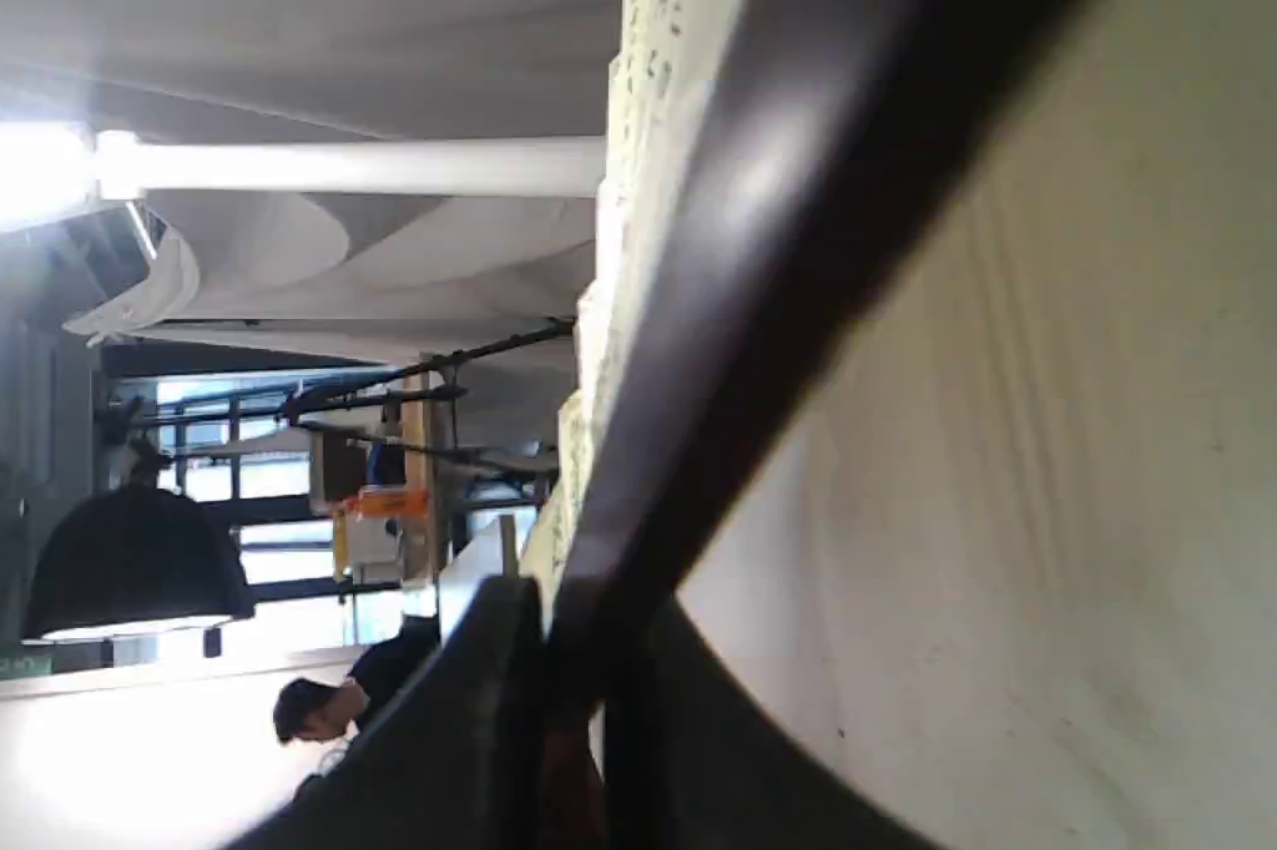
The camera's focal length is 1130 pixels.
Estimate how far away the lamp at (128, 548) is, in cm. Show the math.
Physical size ≈ 50.2 cm
Edge pixels: (121, 487), (139, 635)
Size in pixels = √((139 − 121)² + (635 − 487)²) = 149 px
Depth = focal length × physical size / size in pixels = 1130 × 50.2 / 149 = 380.7 cm
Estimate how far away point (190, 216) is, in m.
2.50
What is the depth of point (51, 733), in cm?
393.9
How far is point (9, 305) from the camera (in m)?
5.70
